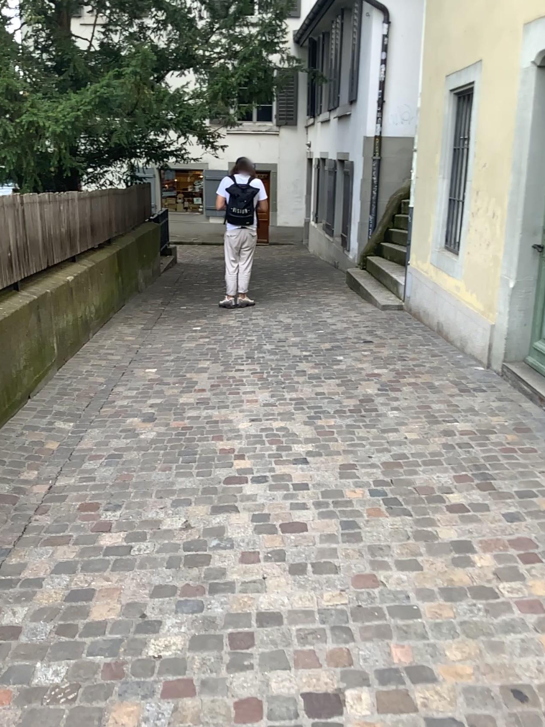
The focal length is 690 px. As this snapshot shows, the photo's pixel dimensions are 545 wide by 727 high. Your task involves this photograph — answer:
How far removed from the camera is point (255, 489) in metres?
3.25

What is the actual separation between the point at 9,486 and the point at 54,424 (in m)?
0.87

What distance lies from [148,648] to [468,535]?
1.33 metres

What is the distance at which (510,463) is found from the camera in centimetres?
342

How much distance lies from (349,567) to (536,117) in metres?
3.38

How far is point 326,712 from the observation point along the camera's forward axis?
1.85m

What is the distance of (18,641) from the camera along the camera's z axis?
86.2 inches

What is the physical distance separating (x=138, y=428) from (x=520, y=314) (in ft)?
8.88

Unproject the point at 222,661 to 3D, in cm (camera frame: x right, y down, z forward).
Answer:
(-15, 89, 206)

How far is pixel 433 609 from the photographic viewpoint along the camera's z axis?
89.3 inches

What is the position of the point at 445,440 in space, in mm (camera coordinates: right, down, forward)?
(946, 422, 3736)

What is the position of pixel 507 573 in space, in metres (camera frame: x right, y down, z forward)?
(0.84, 0.75, 2.46)

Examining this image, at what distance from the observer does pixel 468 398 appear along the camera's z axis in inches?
174

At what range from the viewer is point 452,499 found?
120 inches

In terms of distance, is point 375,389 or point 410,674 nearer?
point 410,674

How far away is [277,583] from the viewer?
245 centimetres

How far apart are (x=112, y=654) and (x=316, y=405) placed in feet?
8.34

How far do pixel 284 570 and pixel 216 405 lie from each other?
212 cm

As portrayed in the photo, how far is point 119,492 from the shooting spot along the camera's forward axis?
10.7 feet
